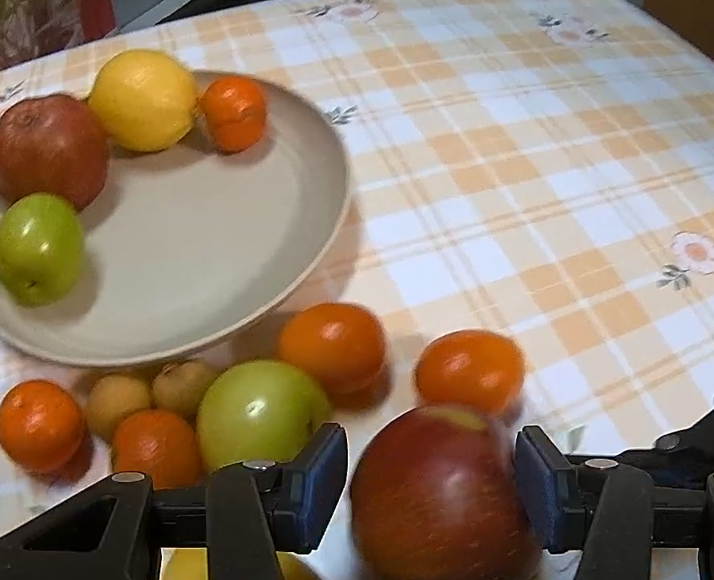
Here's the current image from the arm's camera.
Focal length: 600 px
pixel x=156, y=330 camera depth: 247mm
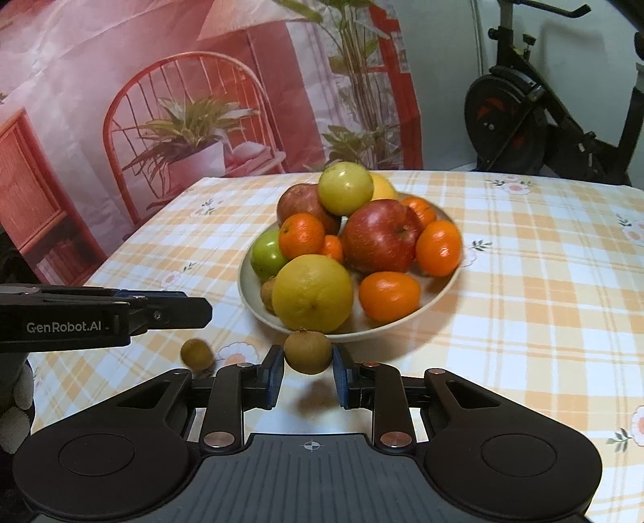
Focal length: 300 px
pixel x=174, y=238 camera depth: 428mm
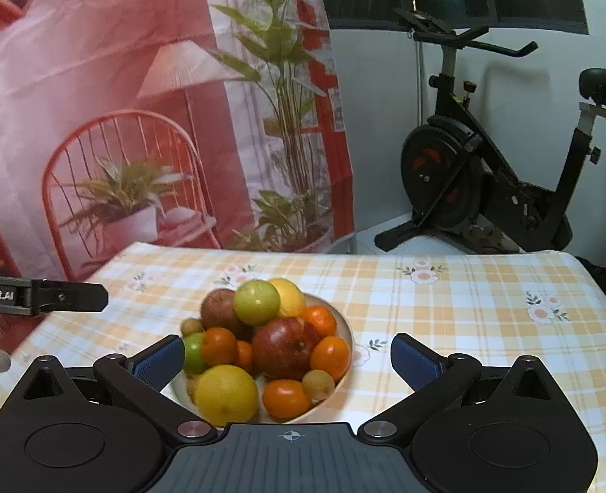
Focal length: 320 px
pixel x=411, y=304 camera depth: 365mm
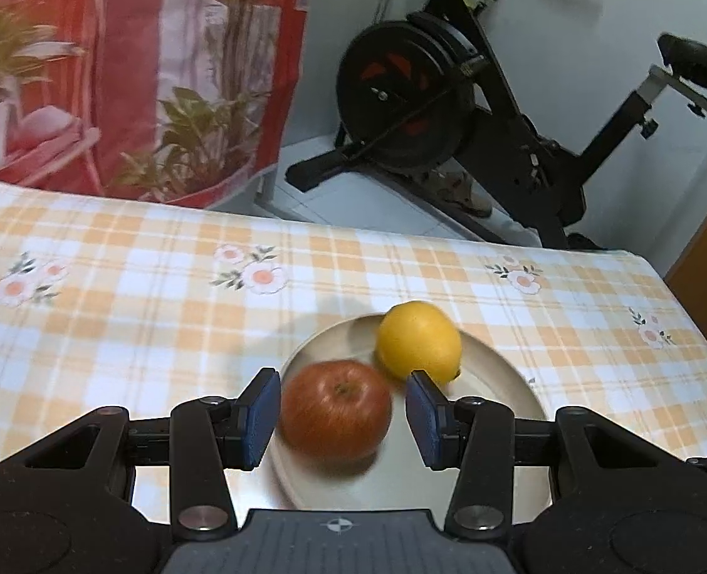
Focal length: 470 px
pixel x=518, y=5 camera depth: 1194mm
